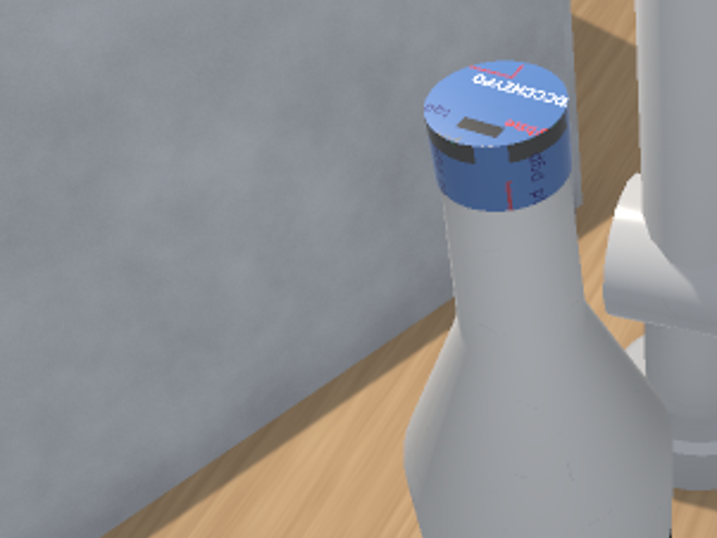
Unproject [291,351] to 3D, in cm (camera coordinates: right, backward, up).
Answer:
(-3.3, -56.0, -4.1)

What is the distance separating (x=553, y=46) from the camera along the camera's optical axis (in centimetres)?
56.4

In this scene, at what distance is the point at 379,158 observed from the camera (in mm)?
531

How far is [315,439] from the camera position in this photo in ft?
1.84

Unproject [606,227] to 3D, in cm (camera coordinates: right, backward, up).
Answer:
(14.4, -63.4, 2.5)

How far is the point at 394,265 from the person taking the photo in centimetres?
57.4

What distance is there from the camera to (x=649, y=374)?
19.17 inches

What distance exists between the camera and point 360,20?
0.48 metres

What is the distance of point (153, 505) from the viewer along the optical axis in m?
0.55

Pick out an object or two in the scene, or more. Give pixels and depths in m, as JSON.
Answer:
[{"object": "bottle", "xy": [539, 467], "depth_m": 0.269}]

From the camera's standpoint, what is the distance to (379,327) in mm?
591
